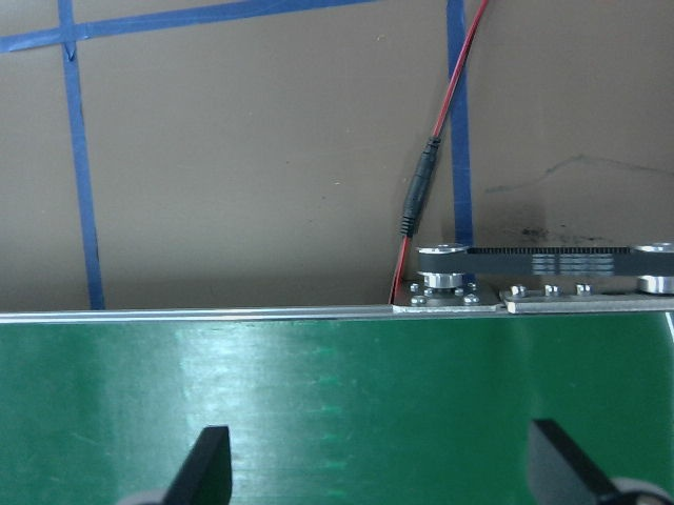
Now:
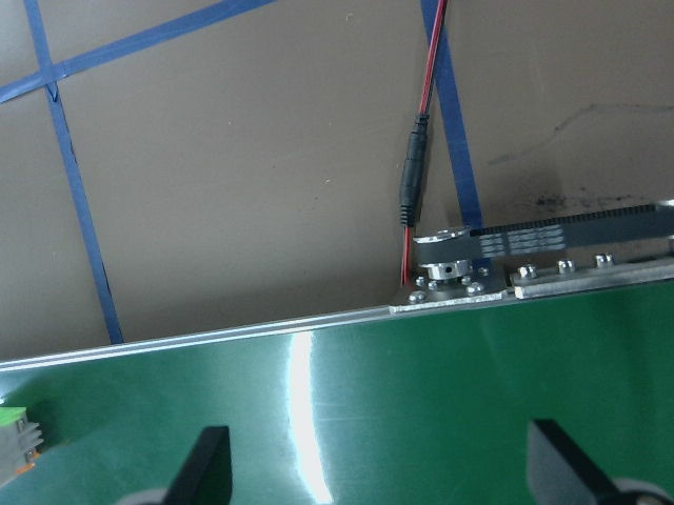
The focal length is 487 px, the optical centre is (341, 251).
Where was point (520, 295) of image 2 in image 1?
[513, 310]
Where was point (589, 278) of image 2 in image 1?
[572, 302]
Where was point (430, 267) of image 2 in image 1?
[427, 276]
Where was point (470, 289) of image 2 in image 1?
[466, 300]
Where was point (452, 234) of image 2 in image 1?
[452, 248]
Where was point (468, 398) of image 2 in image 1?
[451, 395]
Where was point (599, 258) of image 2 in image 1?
[579, 287]
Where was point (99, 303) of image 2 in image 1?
[84, 268]
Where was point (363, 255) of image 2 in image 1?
[360, 256]
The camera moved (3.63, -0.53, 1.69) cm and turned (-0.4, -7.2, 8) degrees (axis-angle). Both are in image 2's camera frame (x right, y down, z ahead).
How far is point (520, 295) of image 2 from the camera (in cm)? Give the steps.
In image 1: (513, 310)
Lens distortion: small
With the camera's turn undone = (513, 310) rotated by (0.4, 7.2, -8) degrees = (592, 279)
Parallax in x = 592 − 520 = 72 px
Pixels from centre = 592 − 341 = 251 px
Depth = (focal length × move right − pixels from centre × move ahead) / parallax = (487 × 3.63 − 251 × 1.69) / 72 = (1767.81 − 424.19) / 72 = 1343.62 / 72 = 18.7 cm
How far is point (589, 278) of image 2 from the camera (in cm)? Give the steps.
In image 1: (572, 302)
Lens distortion: small
With the camera's turn undone = (572, 302) rotated by (0.4, 7.2, -8) degrees = (657, 263)
Parallax in x = 657 − 589 = 68 px
Pixels from centre = 657 − 341 = 316 px
Depth = (focal length × move right − pixels from centre × move ahead) / parallax = (487 × 3.63 − 316 × 1.69) / 68 = (1767.81 − 534.04) / 68 = 1233.77 / 68 = 18.1 cm
